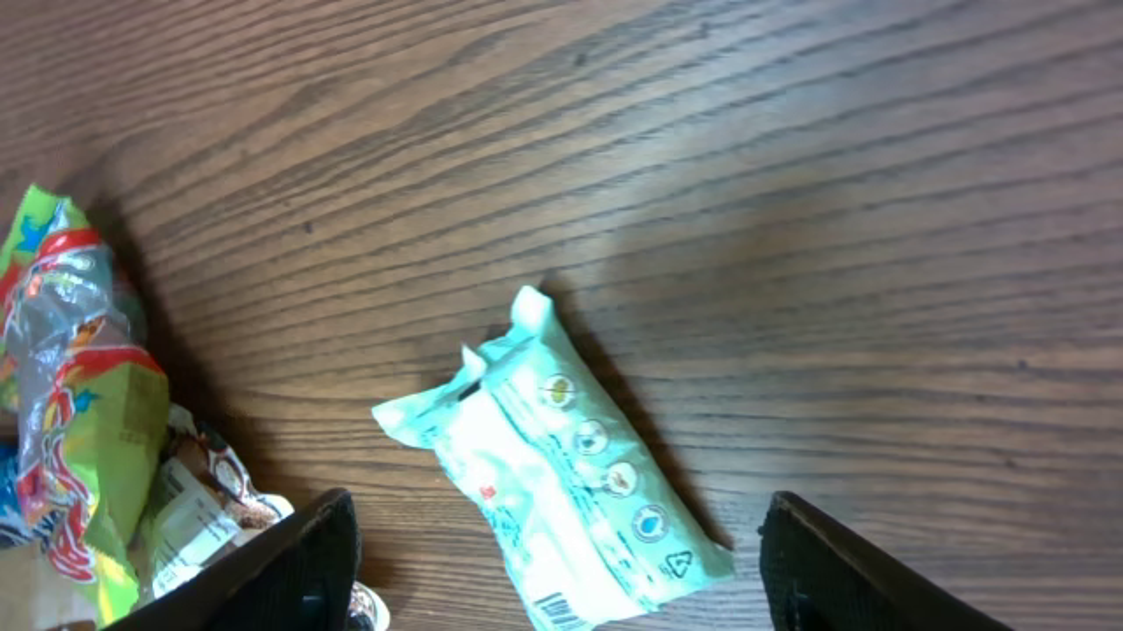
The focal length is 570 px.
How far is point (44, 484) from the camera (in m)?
0.238
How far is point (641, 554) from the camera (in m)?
0.191
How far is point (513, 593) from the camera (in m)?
0.247
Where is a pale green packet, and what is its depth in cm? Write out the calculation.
Location: (609, 553)
Edge pixels: (496, 532), (632, 427)
Span in the image = √((632 − 496)² + (532 − 427)²) = 172 px
Actual span ≈ 6.0 cm
Distance = focal length × actual span ÷ span in the image = 570 × 6.0 ÷ 172 = 19.9 cm
